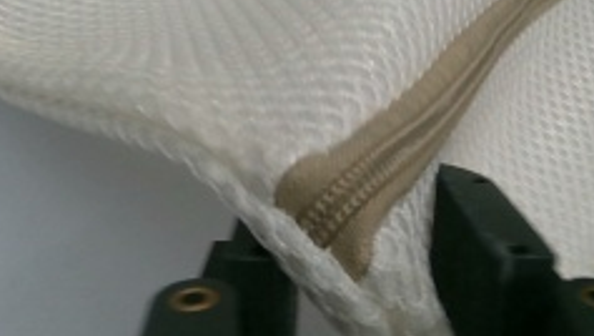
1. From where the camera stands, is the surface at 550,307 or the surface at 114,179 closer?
The surface at 550,307
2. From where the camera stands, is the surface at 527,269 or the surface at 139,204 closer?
The surface at 527,269
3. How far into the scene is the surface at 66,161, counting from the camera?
13.4cm
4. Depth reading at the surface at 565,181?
12.5cm
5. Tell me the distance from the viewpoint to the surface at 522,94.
13.7cm
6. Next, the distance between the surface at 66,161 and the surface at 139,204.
2.1cm
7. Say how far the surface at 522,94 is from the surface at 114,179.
10.4cm
